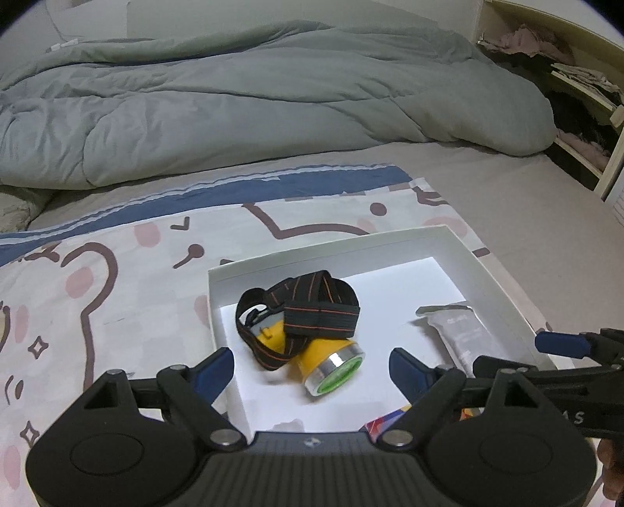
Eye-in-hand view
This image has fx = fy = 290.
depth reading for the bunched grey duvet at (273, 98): 457 millimeters
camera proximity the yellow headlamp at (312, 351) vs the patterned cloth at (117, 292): the yellow headlamp
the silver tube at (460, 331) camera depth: 251 millimeters
